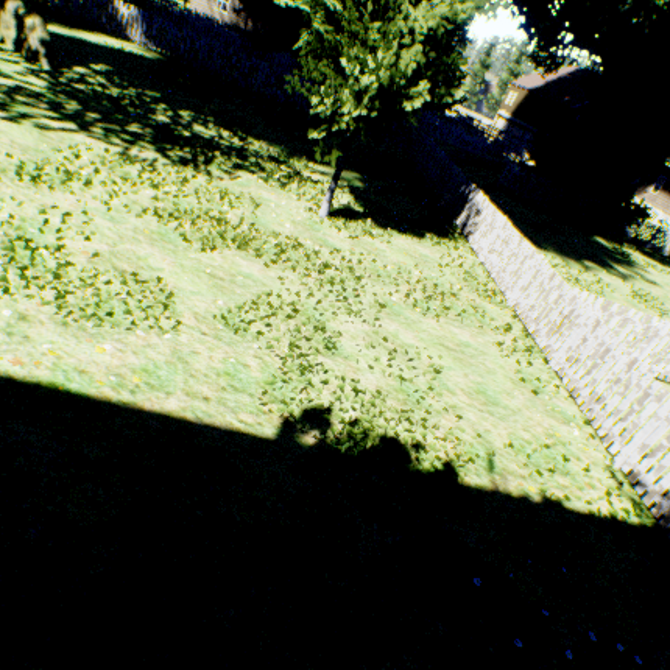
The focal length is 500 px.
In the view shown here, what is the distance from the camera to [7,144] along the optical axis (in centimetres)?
899

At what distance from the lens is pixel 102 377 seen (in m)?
5.09

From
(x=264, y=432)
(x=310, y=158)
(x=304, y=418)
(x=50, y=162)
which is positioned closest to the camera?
(x=264, y=432)

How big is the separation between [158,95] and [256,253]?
10603 mm

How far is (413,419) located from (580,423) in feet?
10.8

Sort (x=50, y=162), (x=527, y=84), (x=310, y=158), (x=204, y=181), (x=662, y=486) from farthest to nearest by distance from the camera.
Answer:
(x=527, y=84)
(x=310, y=158)
(x=204, y=181)
(x=50, y=162)
(x=662, y=486)

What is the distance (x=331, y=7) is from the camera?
9148mm

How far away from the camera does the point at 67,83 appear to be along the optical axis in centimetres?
1358

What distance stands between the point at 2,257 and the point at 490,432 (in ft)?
21.6

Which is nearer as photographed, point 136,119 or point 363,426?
point 363,426

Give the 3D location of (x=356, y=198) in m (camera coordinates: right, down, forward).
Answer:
(0.61, -3.73, 14.05)

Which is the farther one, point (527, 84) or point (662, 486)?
point (527, 84)

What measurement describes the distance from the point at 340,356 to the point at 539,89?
67942mm

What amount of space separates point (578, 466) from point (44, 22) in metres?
16.7

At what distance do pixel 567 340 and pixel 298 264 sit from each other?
511 cm

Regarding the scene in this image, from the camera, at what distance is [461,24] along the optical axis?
970 centimetres

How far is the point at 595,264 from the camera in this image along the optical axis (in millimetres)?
19230

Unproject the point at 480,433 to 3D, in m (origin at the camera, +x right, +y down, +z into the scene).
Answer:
(1.99, 1.36, 6.65)

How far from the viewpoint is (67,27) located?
19.6 m

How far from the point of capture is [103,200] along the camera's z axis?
850 cm

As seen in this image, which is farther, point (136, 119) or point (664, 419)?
point (136, 119)

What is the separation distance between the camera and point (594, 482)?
21.8ft

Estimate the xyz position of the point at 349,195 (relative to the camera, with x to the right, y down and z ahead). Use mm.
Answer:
(448, -3906, 14392)
